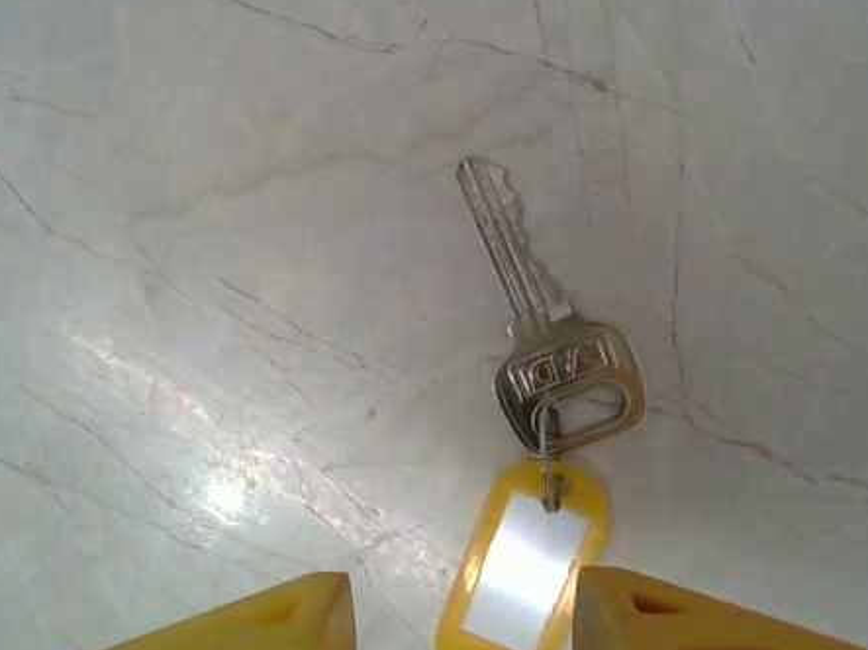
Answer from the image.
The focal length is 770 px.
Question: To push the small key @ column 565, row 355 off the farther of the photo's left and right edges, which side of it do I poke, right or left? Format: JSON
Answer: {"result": "right"}

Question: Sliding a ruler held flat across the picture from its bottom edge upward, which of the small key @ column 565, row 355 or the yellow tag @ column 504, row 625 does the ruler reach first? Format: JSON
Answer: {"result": "the yellow tag"}

